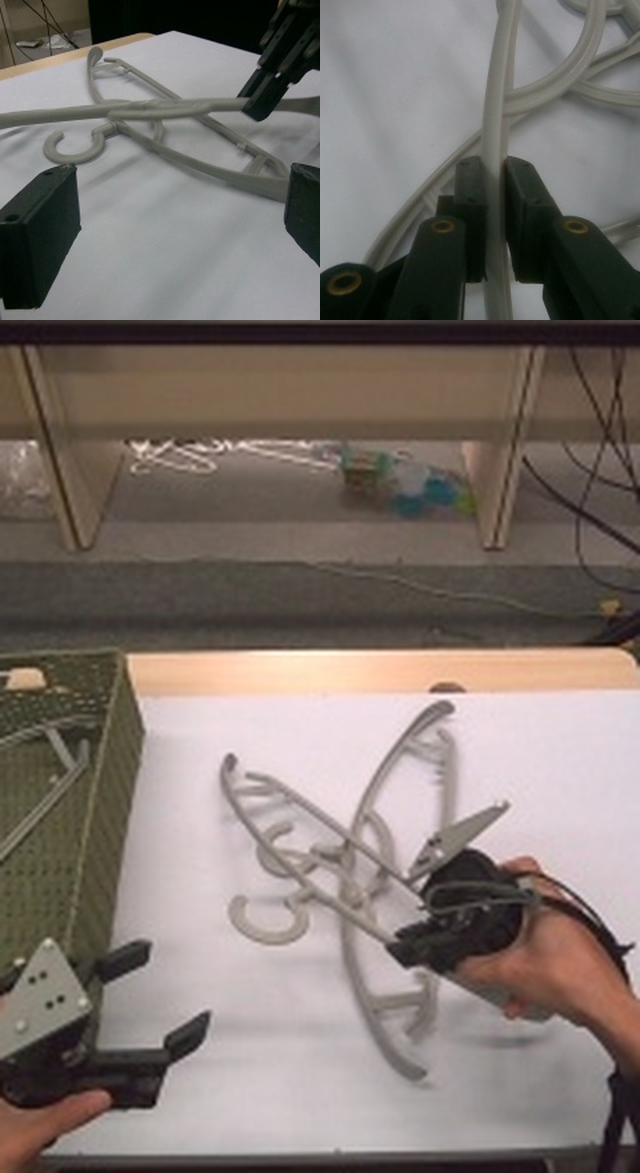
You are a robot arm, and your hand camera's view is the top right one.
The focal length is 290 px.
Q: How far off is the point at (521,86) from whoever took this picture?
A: 0.186 m
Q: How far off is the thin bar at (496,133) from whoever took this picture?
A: 0.102 m
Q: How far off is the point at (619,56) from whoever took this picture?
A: 0.178 m
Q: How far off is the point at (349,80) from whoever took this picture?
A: 0.201 m
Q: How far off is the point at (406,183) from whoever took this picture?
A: 0.176 m
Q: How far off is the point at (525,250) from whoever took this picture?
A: 0.074 m
